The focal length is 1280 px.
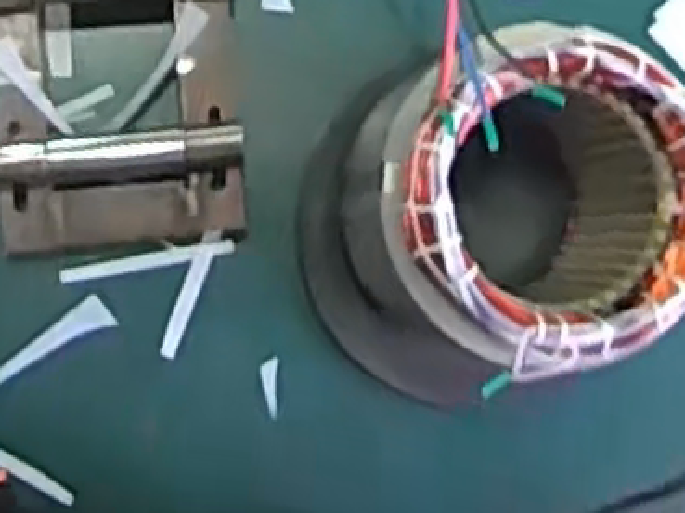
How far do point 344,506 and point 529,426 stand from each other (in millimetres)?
117

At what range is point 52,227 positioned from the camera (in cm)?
68.4

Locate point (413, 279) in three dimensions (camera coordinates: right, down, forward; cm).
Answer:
(3.1, 1.0, 59.0)

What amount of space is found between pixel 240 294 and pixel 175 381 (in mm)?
62

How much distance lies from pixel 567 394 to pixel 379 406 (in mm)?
111

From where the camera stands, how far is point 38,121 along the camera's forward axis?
68.3cm

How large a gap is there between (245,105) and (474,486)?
0.828 feet

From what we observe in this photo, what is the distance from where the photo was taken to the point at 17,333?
712mm

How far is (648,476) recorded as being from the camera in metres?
0.784

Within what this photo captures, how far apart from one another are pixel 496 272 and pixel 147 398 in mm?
214

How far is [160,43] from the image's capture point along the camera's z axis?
718 mm

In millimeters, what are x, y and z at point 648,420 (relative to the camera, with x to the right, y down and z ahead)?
(176, 94, 782)

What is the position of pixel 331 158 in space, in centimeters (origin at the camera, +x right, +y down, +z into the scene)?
(-0.7, -5.6, 73.4)

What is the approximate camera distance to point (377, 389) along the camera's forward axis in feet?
2.435

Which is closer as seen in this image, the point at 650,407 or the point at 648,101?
the point at 648,101

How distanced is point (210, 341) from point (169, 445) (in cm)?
6.3

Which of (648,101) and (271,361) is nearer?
(648,101)

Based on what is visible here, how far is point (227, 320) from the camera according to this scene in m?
0.733

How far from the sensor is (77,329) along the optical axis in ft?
2.357

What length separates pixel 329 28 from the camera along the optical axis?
0.746m
